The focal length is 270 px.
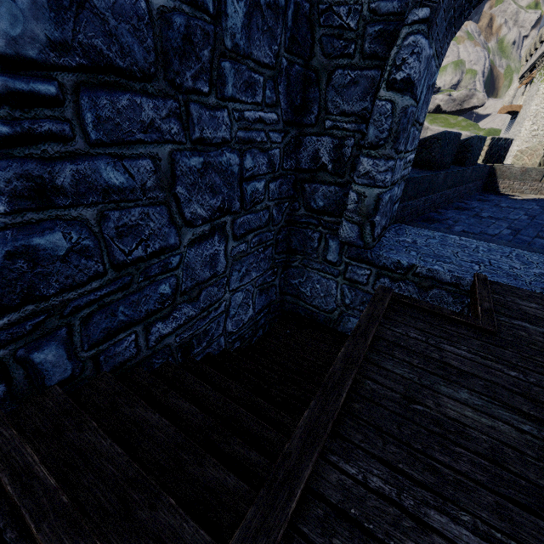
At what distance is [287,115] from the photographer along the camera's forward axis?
4.06 m

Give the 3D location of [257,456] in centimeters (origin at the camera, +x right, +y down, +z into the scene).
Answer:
(-12, 145, 213)

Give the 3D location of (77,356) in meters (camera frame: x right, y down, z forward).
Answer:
(-1.75, 0.76, 2.45)

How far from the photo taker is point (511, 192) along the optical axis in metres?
11.3

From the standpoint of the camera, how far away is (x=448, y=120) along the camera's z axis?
6225 centimetres

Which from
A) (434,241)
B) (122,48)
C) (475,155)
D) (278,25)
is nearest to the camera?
(122,48)

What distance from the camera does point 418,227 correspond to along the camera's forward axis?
595 cm

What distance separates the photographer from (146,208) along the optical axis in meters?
2.58

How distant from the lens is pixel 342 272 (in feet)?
16.2

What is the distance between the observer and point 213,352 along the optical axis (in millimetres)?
4359

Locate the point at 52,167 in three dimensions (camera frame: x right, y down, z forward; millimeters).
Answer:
(-1515, -718, 1875)

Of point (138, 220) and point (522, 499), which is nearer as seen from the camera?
point (522, 499)

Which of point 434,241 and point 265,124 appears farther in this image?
point 434,241

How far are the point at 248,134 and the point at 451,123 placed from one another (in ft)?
254

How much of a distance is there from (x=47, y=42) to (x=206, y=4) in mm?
1504

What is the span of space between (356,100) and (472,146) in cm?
709

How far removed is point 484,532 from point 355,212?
11.7ft

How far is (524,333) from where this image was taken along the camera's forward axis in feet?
9.19

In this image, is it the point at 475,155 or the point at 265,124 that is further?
the point at 475,155

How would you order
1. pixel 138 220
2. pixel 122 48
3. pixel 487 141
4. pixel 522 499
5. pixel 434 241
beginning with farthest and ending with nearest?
pixel 487 141
pixel 434 241
pixel 138 220
pixel 122 48
pixel 522 499

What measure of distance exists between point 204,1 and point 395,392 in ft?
12.1

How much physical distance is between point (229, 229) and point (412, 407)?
2.85 meters

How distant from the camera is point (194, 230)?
3.19m
